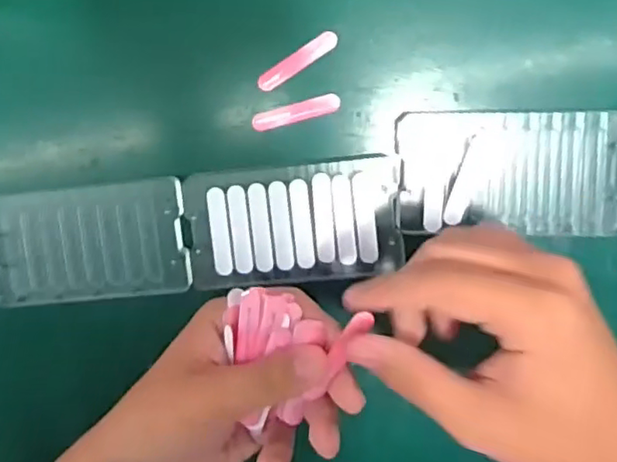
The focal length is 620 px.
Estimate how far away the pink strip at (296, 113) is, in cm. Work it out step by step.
Opposite edges: (251, 124), (340, 101)
True size ≈ 5.4 cm
Size in pixels = √((340 - 251)² + (124 - 101)²) = 92 px
Distance from the camera = focal length · true size / size in pixels = 620 · 5.4 / 92 = 36.4 cm
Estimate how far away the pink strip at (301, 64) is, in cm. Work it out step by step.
Opposite edges: (258, 88), (336, 34)
True size ≈ 5.4 cm
Size in pixels = √((336 - 258)² + (88 - 34)²) = 95 px
Distance from the camera = focal length · true size / size in pixels = 620 · 5.4 / 95 = 35.2 cm
